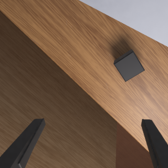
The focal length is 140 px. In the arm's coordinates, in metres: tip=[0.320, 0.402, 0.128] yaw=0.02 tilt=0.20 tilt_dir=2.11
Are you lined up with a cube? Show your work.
Cube: pixel (128, 65)
Going straight down, the gripper lands at: (106, 78)
Error right in the image ≈ 0.033 m
Error up in the image ≈ 0.027 m
Image right, in the arm's axes = (cos(yaw), sin(yaw)) = (cos(0.02), sin(0.02)) = (1.000, 0.020)
Image up, in the arm's axes = (-sin(yaw), cos(yaw)) = (-0.020, 1.000)
Move = error right × image right + error up × image up = 0.033 × (1.000, 0.020) + 0.027 × (-0.020, 1.000) = (0.032, 0.028) m
Goal = tip + move = (0.320, 0.402) + (0.032, 0.028) = (0.352, 0.430) m
Distance to move = √(0.032² + 0.028²) = 0.043 m
Lined up (within 0.02 m)? 0.043 ≥ 0.02, so no
